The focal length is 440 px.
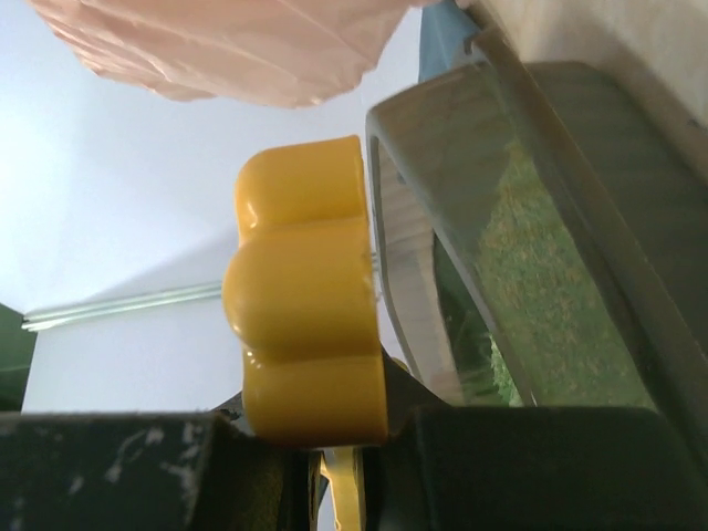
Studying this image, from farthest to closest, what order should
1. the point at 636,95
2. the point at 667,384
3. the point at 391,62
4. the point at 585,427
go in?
the point at 391,62
the point at 636,95
the point at 667,384
the point at 585,427

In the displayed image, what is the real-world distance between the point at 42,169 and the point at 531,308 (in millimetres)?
756

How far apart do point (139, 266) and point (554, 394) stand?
3.082 feet

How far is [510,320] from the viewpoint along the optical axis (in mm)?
133

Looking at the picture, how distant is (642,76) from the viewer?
7.09 inches

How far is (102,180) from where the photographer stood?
688 millimetres

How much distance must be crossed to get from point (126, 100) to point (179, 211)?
0.810 ft

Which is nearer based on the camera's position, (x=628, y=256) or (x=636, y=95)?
(x=628, y=256)

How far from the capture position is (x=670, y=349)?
10.6 cm

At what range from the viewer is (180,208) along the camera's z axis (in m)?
0.774

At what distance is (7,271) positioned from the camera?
85.2 centimetres

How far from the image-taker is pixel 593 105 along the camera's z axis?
175mm

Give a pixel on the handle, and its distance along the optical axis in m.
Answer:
(304, 293), 0.053 m

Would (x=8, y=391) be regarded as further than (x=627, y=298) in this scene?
Yes

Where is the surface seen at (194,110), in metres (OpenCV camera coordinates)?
(-0.221, -0.220, 0.596)

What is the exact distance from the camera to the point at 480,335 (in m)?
0.370

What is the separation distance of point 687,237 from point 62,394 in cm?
112.2

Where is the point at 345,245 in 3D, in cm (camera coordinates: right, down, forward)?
(-0.1, -0.3, 5.6)
